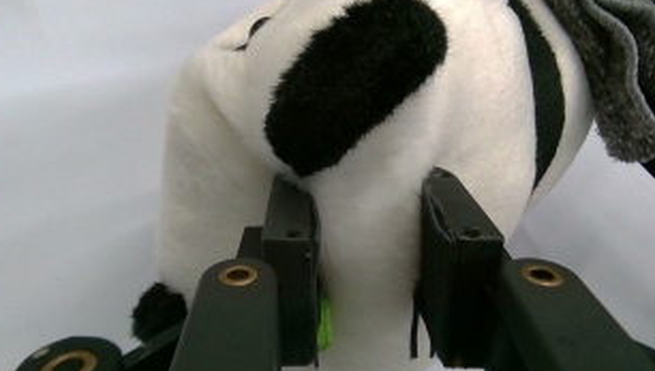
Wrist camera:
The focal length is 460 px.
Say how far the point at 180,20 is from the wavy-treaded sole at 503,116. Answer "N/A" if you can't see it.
N/A
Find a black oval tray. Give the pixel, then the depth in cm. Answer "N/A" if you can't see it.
N/A
